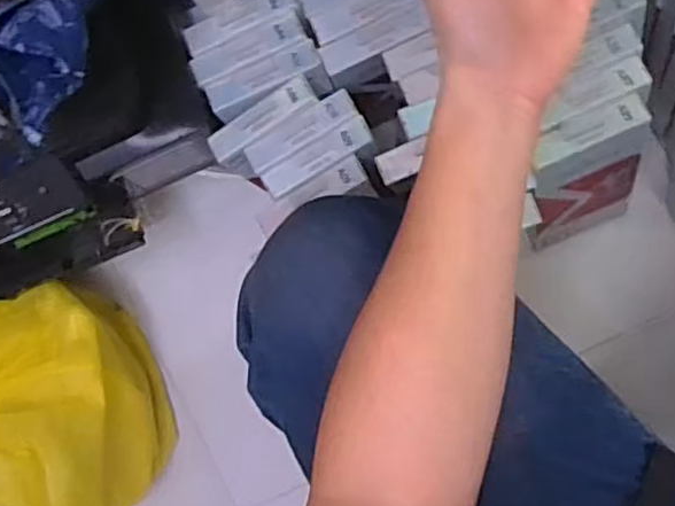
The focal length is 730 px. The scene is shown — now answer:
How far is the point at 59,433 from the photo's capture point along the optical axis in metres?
0.688

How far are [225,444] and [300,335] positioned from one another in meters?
0.469

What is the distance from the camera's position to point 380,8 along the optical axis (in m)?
0.622

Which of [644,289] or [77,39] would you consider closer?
[77,39]

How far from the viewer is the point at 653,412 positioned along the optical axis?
71.2cm

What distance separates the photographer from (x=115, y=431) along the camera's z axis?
730mm

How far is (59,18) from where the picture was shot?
1.493 feet

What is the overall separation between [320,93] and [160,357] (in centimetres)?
40.3

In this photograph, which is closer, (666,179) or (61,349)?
(61,349)

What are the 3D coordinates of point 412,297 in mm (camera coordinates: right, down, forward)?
(41, 25, 400)

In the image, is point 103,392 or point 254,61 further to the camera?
point 103,392

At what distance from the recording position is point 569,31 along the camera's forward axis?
17.12 inches

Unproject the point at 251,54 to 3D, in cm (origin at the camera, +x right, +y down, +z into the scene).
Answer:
(-7.4, -17.1, 63.6)

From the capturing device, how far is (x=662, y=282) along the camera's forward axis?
785 millimetres

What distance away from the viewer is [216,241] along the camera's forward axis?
862mm

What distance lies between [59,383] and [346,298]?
36.8 centimetres

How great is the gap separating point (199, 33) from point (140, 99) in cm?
7.8

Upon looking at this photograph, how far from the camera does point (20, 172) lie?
60.2 centimetres

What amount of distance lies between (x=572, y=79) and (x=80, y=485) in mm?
574

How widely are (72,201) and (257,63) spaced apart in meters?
0.201

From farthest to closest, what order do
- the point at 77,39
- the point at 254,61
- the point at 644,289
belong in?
the point at 644,289 → the point at 254,61 → the point at 77,39

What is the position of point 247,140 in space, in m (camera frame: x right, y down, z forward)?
(-0.079, -0.097, 0.637)

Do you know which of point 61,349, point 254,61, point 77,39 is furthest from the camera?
point 61,349
